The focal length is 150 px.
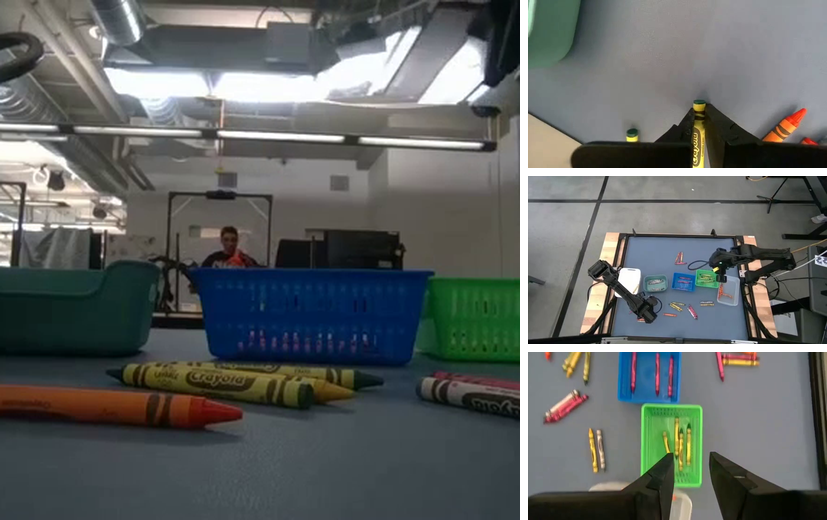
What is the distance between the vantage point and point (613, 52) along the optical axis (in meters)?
0.105

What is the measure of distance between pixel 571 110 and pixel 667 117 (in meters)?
0.078

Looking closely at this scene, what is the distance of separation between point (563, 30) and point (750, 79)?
0.115 meters

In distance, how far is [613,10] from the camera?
98mm

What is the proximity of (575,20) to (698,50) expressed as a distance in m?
0.077

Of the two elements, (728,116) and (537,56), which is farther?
(728,116)

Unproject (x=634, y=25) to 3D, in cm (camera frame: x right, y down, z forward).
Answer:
(-2.9, -3.9, 9.9)

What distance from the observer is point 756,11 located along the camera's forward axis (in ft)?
0.292

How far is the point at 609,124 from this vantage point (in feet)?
0.393

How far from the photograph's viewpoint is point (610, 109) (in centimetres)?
11.7

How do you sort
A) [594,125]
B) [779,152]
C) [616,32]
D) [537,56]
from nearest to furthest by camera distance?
[779,152] < [537,56] < [616,32] < [594,125]

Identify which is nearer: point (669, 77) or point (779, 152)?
point (779, 152)

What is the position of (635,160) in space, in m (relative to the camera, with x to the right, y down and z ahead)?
(-0.010, 0.018, 0.036)

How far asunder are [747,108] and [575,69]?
0.418 ft

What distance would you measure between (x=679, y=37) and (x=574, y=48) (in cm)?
7.5

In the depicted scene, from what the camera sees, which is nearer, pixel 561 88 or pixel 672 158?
pixel 672 158

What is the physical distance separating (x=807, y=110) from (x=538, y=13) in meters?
0.159

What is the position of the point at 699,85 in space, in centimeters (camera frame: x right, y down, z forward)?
(1.4, 0.0, 10.4)

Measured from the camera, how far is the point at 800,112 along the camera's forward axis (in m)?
0.099

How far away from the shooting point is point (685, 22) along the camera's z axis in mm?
95

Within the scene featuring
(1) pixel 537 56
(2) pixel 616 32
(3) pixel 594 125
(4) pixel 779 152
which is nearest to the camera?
(4) pixel 779 152

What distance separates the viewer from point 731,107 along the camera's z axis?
10.5 cm

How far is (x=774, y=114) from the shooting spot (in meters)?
0.104
